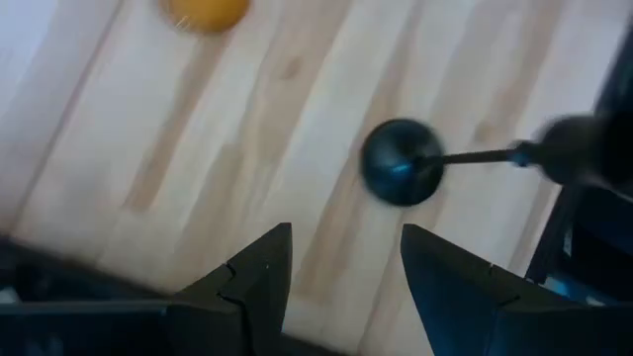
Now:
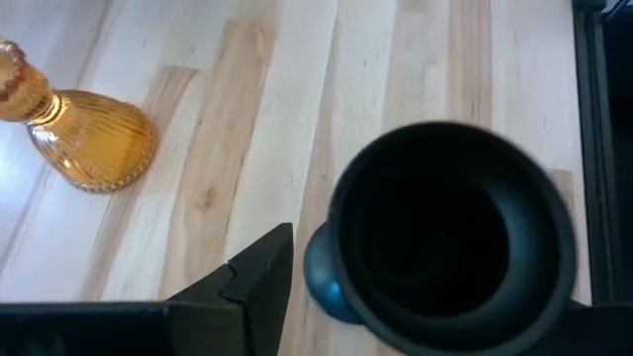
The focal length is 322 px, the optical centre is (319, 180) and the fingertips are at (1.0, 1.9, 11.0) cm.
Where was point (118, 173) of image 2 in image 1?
[209, 17]
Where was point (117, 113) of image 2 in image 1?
out of view
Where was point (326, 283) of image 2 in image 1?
[393, 165]
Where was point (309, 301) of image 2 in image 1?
[357, 180]
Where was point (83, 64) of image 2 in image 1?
out of view
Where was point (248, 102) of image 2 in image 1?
out of view
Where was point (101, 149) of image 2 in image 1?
out of view
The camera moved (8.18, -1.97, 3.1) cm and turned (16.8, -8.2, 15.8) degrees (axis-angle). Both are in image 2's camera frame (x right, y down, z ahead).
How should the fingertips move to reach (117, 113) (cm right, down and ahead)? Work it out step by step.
Same point in image 1: out of view, so can't triangulate
Estimated depth ≈ 21.5 cm
Right of the camera ≈ -13.7 cm
Down from the camera ≈ -4.6 cm
Offset = (right, down, depth) − fingertips = (-13.7, -4.6, 21.5) − (1.0, 1.9, 11.0) = (-14.7, -6.5, 10.5) cm
Between the fingers? no
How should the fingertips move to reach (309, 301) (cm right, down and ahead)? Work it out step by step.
Same point in image 1: (357, 180)
Lens distortion: small
With the camera's turn undone = (357, 180) rotated by (-16.8, 8.2, -15.8) degrees = (419, 259)
Parallax in x = 419 − 309 = 110 px
Pixels from centre = 419 − 319 = 100 px
Depth = (focal length × move right − pixels from centre × move ahead) ÷ parallax = (322 × 8.18 − 100 × 3.1) ÷ 110 = (2633.96 − 310) ÷ 110 = 2323.96 ÷ 110 = 21.1 cm
Right of the camera = (x − centre x) × depth ÷ focal length = (309 − 319) × 21.1 ÷ 322 = -0.7 cm
Down from the camera = (y − centre y) × depth ÷ focal length = (301 − 180) × 21.1 ÷ 322 = 7.9 cm
Offset = (right, down, depth) − fingertips = (-0.7, 7.9, 21.1) − (1.0, 1.9, 11.0) = (-1.7, 6.0, 10.1) cm
Between the fingers? no
